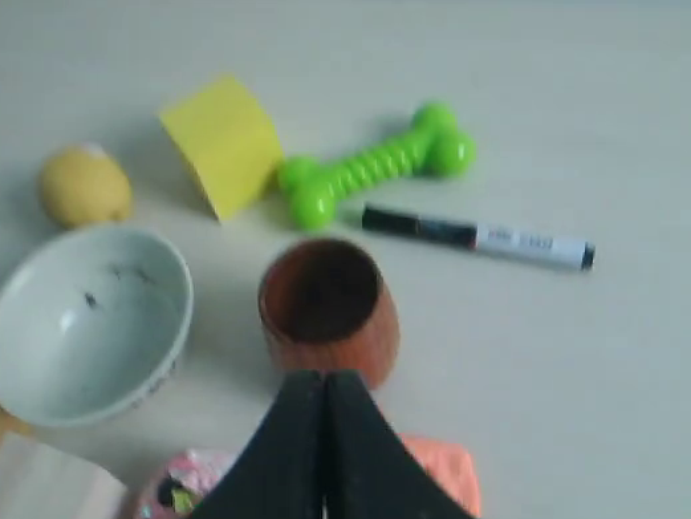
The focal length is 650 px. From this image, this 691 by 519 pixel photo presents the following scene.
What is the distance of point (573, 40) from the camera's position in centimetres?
52.2

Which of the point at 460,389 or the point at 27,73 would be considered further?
the point at 27,73

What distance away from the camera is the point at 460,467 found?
35.5cm

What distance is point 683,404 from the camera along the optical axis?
1.209ft

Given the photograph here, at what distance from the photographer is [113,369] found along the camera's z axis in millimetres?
418

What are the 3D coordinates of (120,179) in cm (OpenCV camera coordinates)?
(-16.2, -5.7, 46.4)

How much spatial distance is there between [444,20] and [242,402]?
0.36 m

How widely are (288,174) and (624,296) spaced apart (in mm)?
230

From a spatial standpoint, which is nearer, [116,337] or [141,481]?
[141,481]

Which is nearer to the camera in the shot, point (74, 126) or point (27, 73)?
point (74, 126)

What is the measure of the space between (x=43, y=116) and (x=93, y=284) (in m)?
0.21

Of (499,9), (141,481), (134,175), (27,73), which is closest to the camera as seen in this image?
(141,481)

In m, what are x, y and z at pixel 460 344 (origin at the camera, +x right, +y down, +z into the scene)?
(0.070, 0.051, 0.403)

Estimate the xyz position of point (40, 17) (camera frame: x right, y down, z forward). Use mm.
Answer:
(-307, -243, 643)

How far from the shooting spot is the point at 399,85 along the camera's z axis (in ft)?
1.72

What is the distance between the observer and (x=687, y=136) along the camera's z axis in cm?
45.9

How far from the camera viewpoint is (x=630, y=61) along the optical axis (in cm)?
50.1

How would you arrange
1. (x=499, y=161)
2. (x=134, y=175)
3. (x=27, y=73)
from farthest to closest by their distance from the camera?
(x=27, y=73) → (x=134, y=175) → (x=499, y=161)

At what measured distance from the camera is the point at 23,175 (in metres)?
0.53

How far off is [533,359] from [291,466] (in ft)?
1.08

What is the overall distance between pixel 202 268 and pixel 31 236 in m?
0.14

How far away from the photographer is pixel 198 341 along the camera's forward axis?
1.396ft

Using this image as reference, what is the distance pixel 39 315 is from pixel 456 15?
1.332 ft
